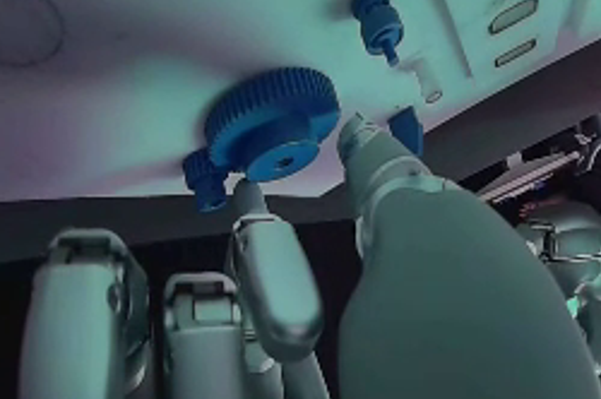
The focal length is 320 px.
Quick one: depth of the blue toothed gear at [272, 123]? [cm] Leave out the unit.
12.1

the blue toothed gear at [272, 123], width
[cm] Leave out the unit.
5.3

